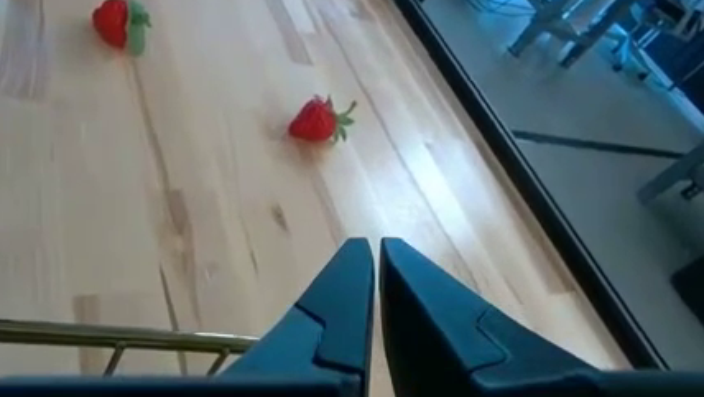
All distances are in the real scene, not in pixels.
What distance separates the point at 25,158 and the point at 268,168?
0.148 m

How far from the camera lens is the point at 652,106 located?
398.6 centimetres

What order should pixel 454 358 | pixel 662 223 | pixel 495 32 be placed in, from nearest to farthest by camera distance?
1. pixel 454 358
2. pixel 662 223
3. pixel 495 32

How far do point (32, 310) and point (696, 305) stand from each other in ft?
8.571

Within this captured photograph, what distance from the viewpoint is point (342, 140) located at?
17.04 inches

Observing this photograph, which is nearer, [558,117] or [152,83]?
[152,83]

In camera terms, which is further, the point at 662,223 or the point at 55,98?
the point at 662,223

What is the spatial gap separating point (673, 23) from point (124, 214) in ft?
14.022

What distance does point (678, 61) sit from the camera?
3860 millimetres

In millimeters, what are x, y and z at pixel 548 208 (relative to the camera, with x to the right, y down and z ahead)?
(181, 9, 505)

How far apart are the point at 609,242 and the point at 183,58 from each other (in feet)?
7.730

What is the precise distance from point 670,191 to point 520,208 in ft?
9.938

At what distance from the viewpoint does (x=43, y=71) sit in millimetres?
321

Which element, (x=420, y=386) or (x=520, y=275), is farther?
(x=520, y=275)

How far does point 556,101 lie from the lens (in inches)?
122.46

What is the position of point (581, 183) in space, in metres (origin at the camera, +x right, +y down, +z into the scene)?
(1.094, -0.073, 2.603)

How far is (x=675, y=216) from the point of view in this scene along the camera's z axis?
2.906 meters

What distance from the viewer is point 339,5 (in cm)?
58.5

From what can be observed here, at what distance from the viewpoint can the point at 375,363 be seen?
317 millimetres

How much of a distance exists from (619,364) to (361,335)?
0.434 m

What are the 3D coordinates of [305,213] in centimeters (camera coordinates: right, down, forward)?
(-3.2, 1.0, 36.3)

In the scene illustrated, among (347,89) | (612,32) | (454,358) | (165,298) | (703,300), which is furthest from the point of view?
(612,32)

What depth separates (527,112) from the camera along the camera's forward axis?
2.802 m
